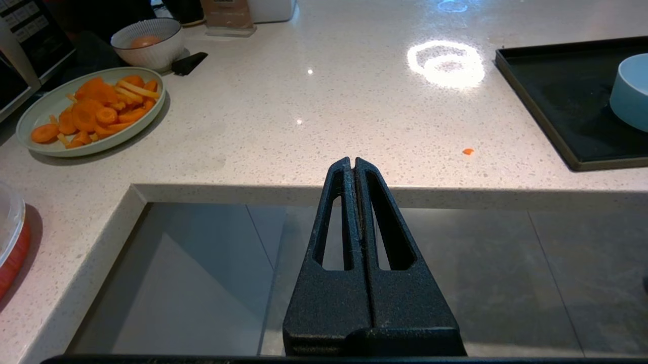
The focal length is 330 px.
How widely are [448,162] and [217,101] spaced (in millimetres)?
332

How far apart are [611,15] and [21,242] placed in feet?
2.98

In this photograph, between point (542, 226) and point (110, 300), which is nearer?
point (110, 300)

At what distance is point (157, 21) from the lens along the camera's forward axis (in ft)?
1.82

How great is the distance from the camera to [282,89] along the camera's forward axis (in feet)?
1.62

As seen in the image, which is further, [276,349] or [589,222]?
[589,222]

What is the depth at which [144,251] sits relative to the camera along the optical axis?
43.1cm

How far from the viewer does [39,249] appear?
1.085 feet

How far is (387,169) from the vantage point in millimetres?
374

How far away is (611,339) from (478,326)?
1.207 ft

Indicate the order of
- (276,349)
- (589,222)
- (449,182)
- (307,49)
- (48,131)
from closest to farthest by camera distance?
(449,182), (48,131), (307,49), (276,349), (589,222)

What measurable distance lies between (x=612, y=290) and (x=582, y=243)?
172mm

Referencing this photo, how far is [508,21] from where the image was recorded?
59.0 cm

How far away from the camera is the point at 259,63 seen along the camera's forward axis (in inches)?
21.60

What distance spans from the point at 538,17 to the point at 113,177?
734mm

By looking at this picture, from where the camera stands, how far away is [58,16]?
55.8cm

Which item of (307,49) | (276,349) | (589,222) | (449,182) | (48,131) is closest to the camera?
(449,182)

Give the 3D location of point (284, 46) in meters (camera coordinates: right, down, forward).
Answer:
(-0.067, -0.249, 0.580)

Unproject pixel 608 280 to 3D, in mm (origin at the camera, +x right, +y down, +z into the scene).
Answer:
(931, 301, 1056)

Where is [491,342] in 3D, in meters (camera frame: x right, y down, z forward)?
(0.503, 0.459, 0.968)

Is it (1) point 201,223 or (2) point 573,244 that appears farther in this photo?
(2) point 573,244

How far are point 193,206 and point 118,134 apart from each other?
0.18m

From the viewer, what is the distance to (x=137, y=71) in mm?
506
